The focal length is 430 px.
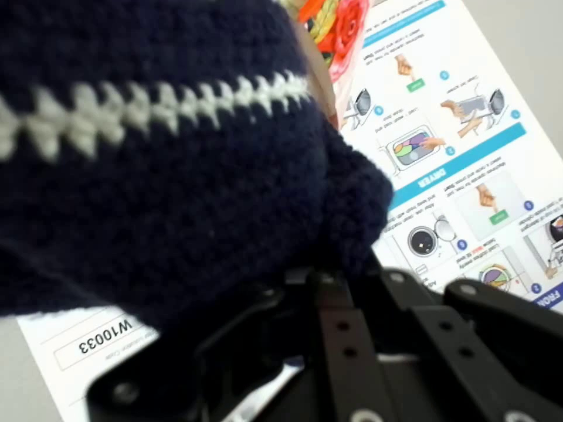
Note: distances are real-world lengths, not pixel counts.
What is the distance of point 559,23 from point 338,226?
828 mm

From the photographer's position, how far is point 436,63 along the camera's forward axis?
2.386 feet

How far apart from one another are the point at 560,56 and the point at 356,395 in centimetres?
85.6

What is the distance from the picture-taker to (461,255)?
67.5 centimetres

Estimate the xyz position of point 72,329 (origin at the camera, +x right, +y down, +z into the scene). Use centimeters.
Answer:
(-28.9, 16.4, 57.8)

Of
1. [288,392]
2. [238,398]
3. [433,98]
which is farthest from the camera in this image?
[433,98]

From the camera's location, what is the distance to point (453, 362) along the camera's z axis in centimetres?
8.7

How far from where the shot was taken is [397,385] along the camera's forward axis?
0.089 m

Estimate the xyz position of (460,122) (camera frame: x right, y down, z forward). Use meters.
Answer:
(0.288, -0.143, 0.715)

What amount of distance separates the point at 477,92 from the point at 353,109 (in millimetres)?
205

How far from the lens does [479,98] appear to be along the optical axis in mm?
724

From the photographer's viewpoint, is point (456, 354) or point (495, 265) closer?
point (456, 354)

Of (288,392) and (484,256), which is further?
(484,256)

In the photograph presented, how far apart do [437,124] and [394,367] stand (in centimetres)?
67.7

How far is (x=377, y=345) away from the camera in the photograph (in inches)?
5.10

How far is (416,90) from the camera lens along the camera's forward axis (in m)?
0.717

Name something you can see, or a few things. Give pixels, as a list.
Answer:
- cloth (194, 193)

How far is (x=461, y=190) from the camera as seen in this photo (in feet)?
2.276
